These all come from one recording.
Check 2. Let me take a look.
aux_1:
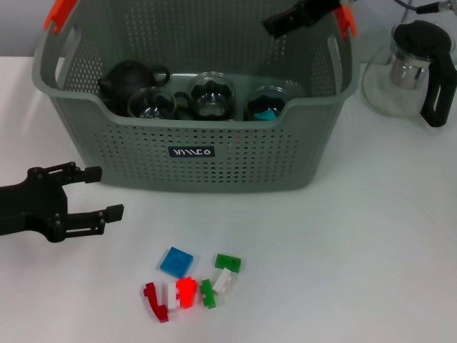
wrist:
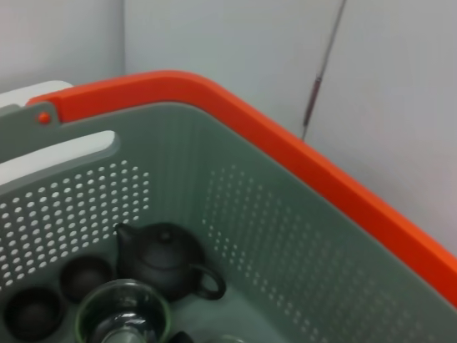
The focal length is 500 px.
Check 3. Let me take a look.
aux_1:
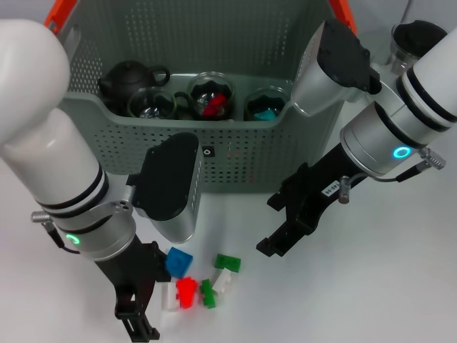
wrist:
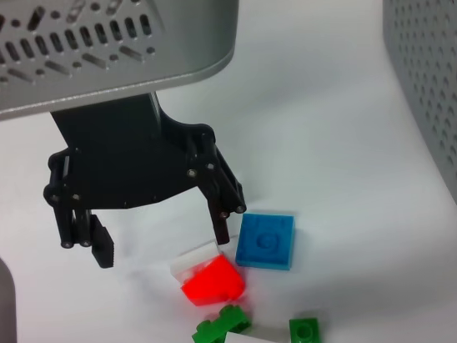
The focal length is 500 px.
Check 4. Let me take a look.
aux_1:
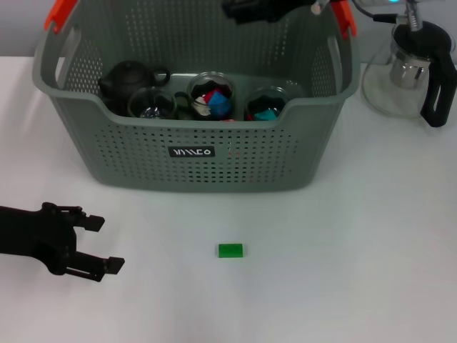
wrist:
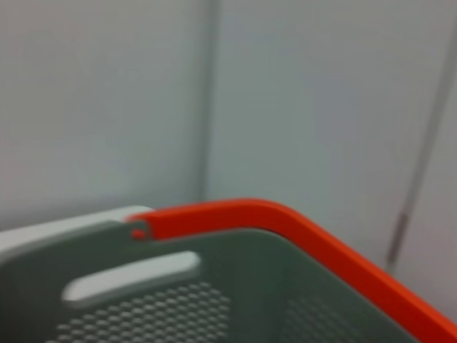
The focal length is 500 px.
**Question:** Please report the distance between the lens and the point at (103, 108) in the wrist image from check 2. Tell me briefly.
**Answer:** 38 cm from the camera.

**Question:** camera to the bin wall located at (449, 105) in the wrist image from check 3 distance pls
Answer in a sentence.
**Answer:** The bin wall located at (449, 105) in the wrist image from check 3 sits about 24 cm away.

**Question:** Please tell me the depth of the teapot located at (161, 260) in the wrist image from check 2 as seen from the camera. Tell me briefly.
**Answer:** Somewhere near 43 cm.

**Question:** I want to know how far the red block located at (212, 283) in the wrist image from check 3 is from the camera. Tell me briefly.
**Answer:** Roughly 29 cm.

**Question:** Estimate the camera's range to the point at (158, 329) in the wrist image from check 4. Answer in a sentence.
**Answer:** That's 42 cm.

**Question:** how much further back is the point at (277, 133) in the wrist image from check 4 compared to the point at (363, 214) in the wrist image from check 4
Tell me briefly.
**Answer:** by 13 cm

